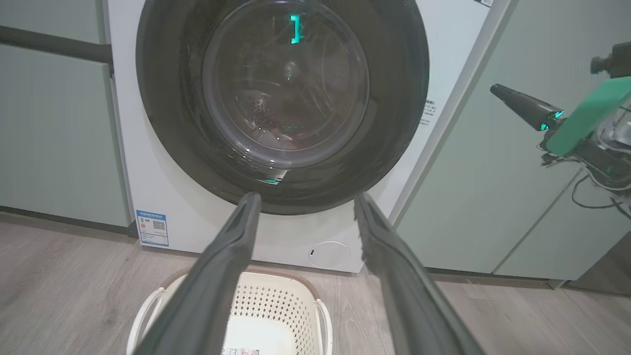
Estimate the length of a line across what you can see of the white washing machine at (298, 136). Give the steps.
True span ≈ 60.9 cm
Endpoints: (122, 136), (428, 136)
Span in the image = 428 - 122 = 306 px
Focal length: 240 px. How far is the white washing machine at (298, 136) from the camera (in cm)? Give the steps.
Distance = focal length * true span / span in the image = 240 * 60.9 / 306 = 47.8 cm
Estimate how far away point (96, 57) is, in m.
0.395
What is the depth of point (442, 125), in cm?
48.2
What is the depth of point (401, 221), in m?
0.612
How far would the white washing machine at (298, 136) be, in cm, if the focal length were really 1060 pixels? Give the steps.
Distance = focal length * true span / span in the image = 1060 * 60.9 / 306 = 211.0 cm
